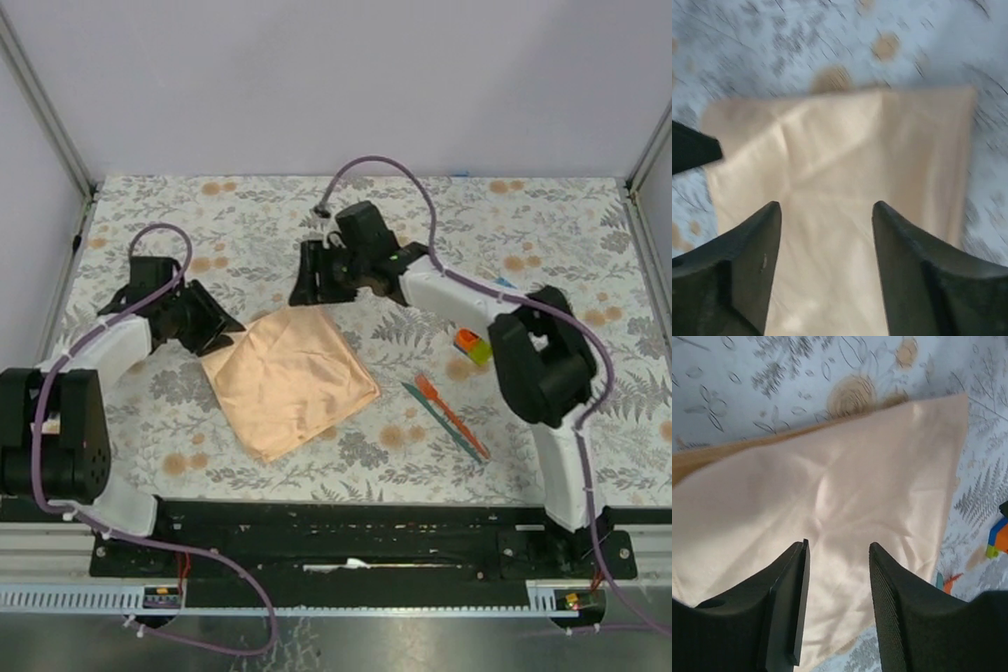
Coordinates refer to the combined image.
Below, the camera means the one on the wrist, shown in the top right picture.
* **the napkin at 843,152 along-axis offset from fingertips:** 8.8 centimeters
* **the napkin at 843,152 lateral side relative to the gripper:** Right
